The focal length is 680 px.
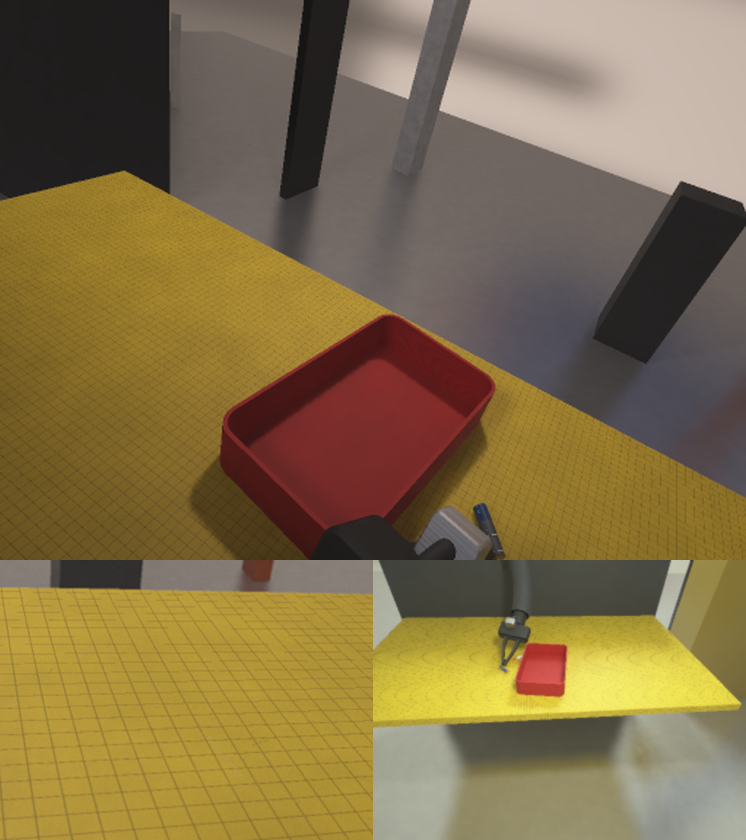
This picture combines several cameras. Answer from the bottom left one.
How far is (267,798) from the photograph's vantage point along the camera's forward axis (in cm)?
22.8

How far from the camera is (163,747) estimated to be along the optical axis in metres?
0.248

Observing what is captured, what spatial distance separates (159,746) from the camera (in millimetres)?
248

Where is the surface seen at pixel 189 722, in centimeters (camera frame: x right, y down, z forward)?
(0.1, 0.9, 26.7)

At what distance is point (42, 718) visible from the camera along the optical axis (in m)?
0.256

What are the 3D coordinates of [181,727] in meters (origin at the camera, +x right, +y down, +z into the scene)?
(-0.002, 0.011, 0.262)

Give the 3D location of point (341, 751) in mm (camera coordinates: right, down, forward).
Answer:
(60, 20, 262)

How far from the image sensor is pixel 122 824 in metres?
0.207

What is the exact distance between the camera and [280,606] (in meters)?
0.395

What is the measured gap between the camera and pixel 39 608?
34.9cm

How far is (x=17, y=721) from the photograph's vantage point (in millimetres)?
251

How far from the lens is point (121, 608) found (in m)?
0.363
